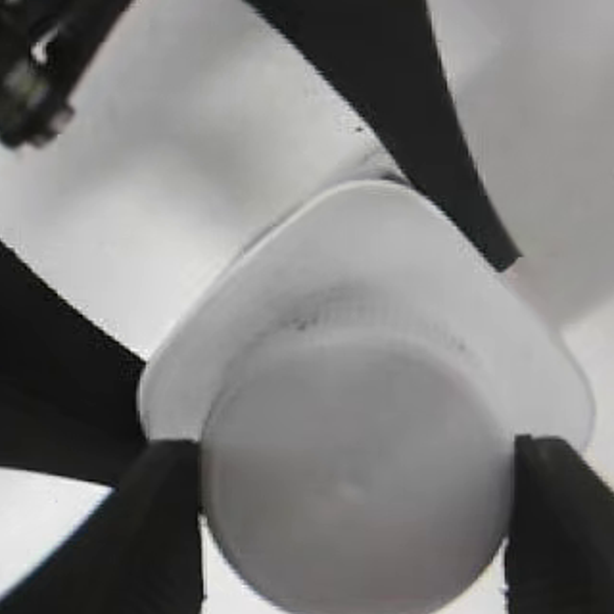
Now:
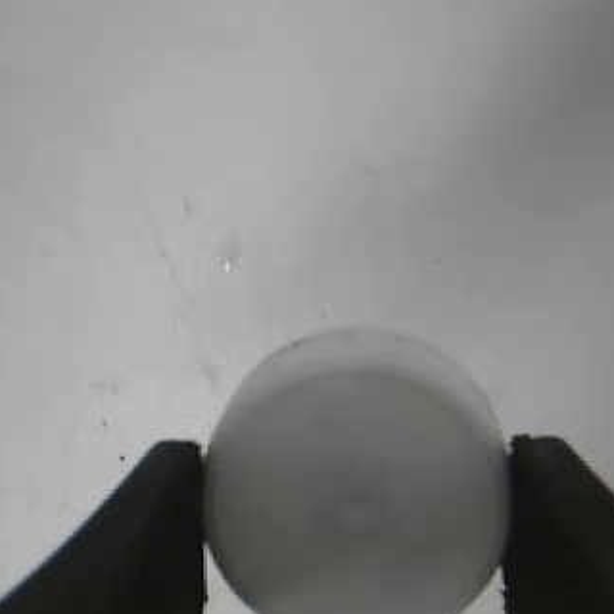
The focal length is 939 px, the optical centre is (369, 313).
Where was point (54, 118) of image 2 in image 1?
out of view
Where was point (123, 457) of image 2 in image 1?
out of view
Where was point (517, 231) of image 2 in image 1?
out of view
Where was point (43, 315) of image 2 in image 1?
out of view
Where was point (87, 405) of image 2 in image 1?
out of view
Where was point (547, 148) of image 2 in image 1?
out of view
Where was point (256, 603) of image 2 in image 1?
moved
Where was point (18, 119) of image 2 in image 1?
out of view
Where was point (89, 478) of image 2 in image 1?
out of view
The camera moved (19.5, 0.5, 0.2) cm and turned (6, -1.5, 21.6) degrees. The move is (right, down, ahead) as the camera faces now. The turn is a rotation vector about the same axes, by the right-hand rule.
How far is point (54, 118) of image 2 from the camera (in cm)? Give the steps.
In image 1: out of view, so can't triangulate
Estimated depth ~ 21.8 cm
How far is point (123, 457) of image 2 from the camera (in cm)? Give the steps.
In image 1: out of view, so can't triangulate
Estimated depth ~ 22.7 cm
